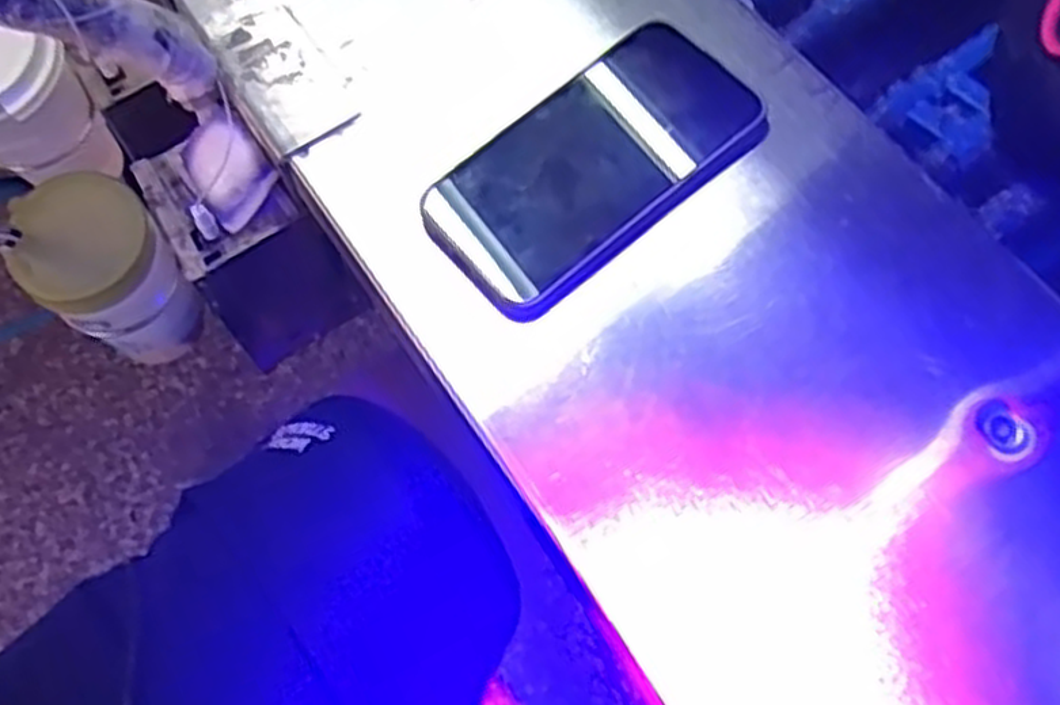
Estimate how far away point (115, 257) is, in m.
0.535
